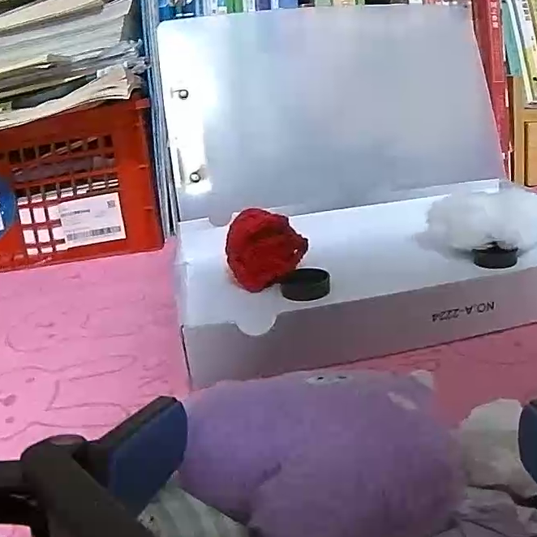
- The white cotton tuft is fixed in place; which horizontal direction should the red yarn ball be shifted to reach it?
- Right.
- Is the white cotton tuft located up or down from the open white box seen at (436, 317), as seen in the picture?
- Up.
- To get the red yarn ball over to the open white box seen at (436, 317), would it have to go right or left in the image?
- Right.
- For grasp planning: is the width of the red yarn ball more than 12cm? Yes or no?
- No.
